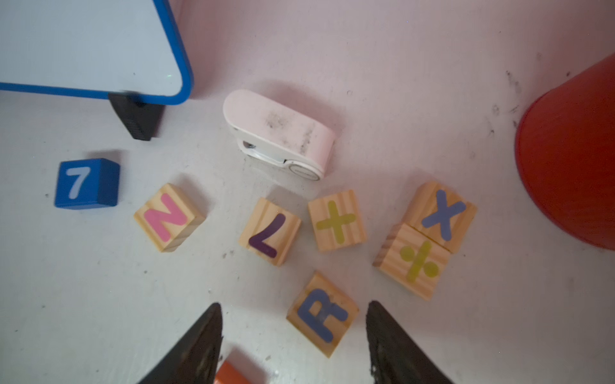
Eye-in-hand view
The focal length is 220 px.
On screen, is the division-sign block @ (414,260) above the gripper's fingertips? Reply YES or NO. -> YES
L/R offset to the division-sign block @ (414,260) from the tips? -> 6.7 cm to the right
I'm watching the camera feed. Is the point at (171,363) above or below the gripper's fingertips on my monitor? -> below
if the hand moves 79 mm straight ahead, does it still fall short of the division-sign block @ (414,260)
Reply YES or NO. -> NO
